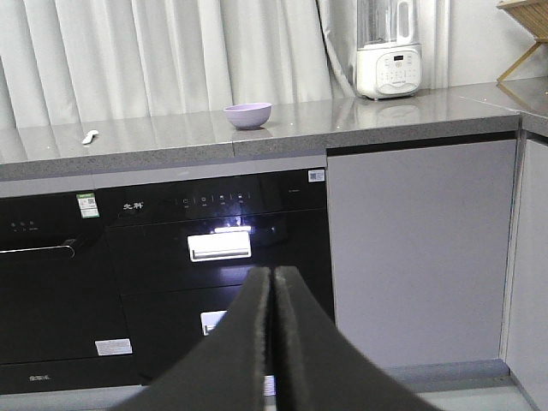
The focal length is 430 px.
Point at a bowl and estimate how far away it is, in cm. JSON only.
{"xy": [247, 116], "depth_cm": 112.2}
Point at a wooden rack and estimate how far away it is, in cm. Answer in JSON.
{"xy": [527, 20], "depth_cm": 139.9}
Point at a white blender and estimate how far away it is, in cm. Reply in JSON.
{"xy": [387, 51], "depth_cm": 137.1}
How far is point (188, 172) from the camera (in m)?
1.07
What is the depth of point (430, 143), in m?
1.04
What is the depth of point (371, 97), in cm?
145.6
